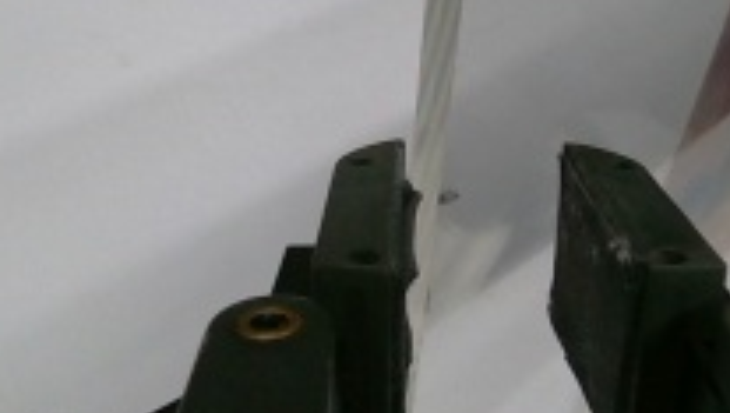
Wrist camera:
What's nearer the camera in this picture, the spot at (647, 44) or the spot at (54, 220)?
=> The spot at (647, 44).
What's nearer the camera in this picture, the spot at (125, 294) or the spot at (417, 1)?
=> The spot at (125, 294).
What's nearer the camera in this picture, the spot at (301, 30) or the spot at (682, 153)?
=> The spot at (682, 153).
Distance of the spot at (238, 195) from the lens? Give it in cm. A rough figure will do. Spell it out.
=> Thirty-one centimetres.
